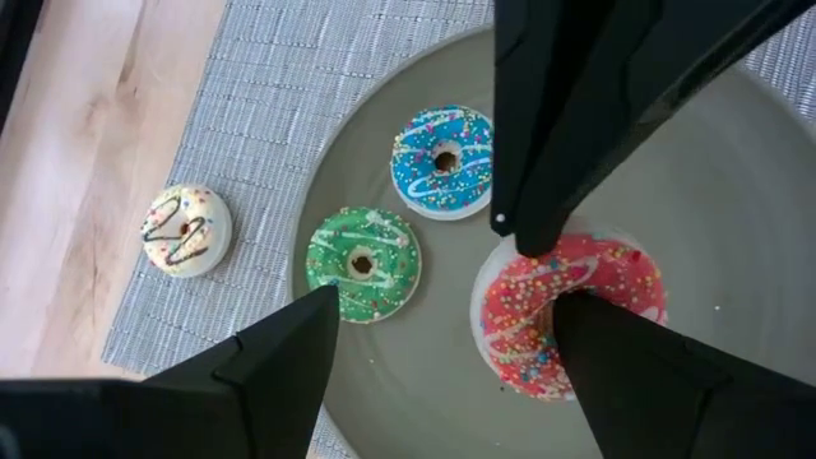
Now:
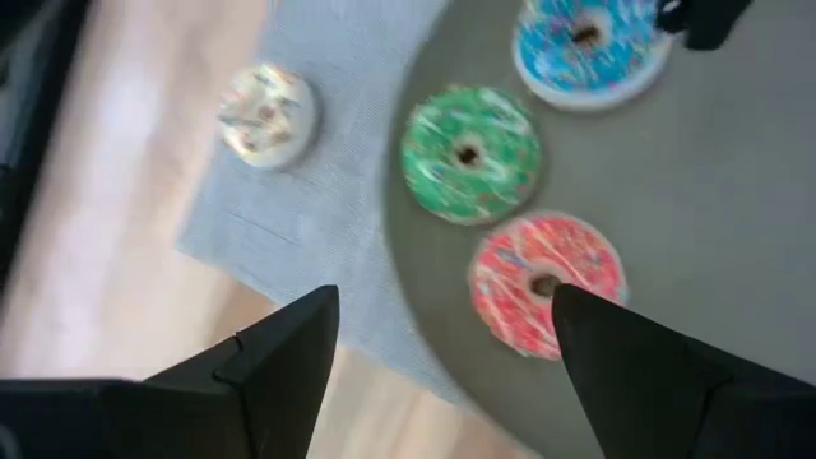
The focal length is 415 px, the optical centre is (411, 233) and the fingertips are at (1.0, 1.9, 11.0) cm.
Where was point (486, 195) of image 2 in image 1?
[376, 301]
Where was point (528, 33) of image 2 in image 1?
[398, 163]
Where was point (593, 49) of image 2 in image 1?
[449, 173]
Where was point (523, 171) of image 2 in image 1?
[405, 277]
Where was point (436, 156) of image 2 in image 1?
[333, 269]
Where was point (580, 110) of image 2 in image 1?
[446, 220]
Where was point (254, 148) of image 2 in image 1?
[173, 261]
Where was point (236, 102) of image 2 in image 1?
[154, 221]
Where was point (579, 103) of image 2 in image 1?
[443, 218]
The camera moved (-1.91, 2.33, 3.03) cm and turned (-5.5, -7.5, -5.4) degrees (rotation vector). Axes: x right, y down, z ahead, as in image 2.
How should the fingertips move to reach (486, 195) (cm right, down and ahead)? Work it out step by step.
In image 1: (376, 301)
Lens distortion: small
Without the rotation = (376, 301) rotated by (5.5, 7.5, 5.4) degrees = (426, 259)
Disparity in y = 259 - 195 = 64 px
Pixels from centre = 259 - 233 = 26 px
Depth = (focal length * move down - pixels from centre * move ahead) / disparity = (415 * 2.33 - 26 * 3.03) / 64 = (966.95 - 78.78) / 64 = 888.17 / 64 = 13.9 cm
Right of the camera = (x - centre x) * depth / focal length = (486 - 411) * 13.9 / 415 = 2.5 cm
Down from the camera = (y - centre y) * depth / focal length = (195 - 233) * 13.9 / 415 = -1.3 cm
From the fingertips = (right, down, depth) - fingertips = (2.5, -1.3, 13.9) - (1.0, 1.9, 11.0) = (1.5, -3.2, 2.9) cm
Would the fingertips close on that exact spot? no
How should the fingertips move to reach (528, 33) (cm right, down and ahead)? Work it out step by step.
In image 1: (398, 163)
Lens distortion: small
Without the rotation = (398, 163) rotated by (5.5, 7.5, 5.4) degrees = (461, 122)
Disparity in y = 122 - 33 = 89 px
Pixels from centre = 122 - 233 = -111 px
Depth = (focal length * move down - pixels from centre * move ahead) / disparity = (415 * 2.33 - (-111) * 3.03) / 89 = (966.95 - (-336.33)) / 89 = 1303.28 / 89 = 14.6 cm
Right of the camera = (x - centre x) * depth / focal length = (528 - 411) * 14.6 / 415 = 4.1 cm
Down from the camera = (y - centre y) * depth / focal length = (33 - 233) * 14.6 / 415 = -7.0 cm
From the fingertips = (right, down, depth) - fingertips = (4.1, -7.0, 14.6) - (1.0, 1.9, 11.0) = (3.1, -8.9, 3.6) cm
Would the fingertips close on that exact spot? no
